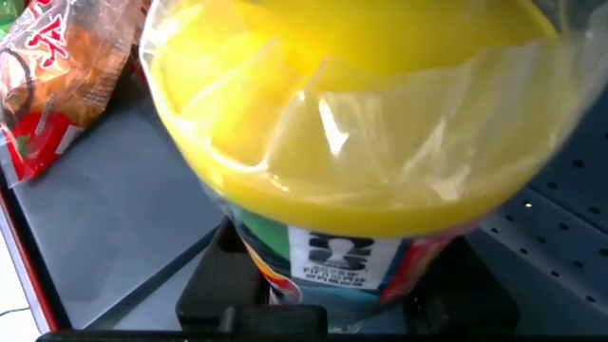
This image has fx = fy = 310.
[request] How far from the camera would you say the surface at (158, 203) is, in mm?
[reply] 272 mm
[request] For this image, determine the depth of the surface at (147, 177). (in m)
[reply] 0.289 m
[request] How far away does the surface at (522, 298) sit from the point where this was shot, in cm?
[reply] 22.0 cm
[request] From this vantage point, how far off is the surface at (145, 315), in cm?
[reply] 21.9 cm
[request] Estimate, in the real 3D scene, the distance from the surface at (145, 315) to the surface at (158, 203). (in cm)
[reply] 9.2 cm
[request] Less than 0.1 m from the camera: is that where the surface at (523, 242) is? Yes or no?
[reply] no
